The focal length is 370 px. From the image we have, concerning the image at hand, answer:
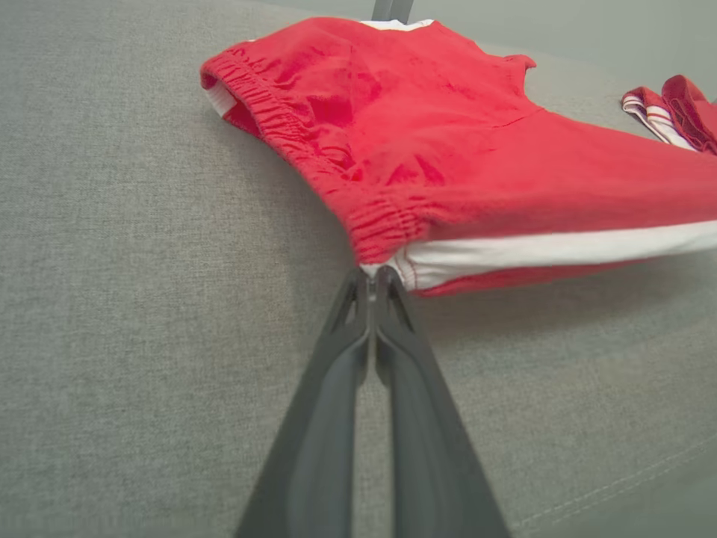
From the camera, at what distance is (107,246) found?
0.16 meters

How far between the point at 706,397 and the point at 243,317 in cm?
28.1

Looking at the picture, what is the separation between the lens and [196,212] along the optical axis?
0.591 ft

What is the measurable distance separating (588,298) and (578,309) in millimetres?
13

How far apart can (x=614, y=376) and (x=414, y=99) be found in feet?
0.73

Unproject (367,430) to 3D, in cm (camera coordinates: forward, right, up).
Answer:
(15.5, 0.4, -6.8)

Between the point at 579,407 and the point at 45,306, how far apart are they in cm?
25.4

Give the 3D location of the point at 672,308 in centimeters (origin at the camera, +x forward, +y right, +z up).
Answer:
(23.7, 21.2, -2.7)

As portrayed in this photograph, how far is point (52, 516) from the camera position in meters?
0.12

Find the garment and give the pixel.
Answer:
(421, 141)

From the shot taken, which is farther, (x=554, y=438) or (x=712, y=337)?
(x=712, y=337)

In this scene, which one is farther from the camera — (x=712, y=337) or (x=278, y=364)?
(x=712, y=337)

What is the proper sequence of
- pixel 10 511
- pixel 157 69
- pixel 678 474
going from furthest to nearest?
pixel 157 69
pixel 678 474
pixel 10 511

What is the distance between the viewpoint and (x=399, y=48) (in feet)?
0.95

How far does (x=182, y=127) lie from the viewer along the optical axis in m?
0.21

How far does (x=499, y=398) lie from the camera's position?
6.99 inches

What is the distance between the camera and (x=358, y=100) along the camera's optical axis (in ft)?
0.78

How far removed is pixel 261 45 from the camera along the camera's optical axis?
0.692ft
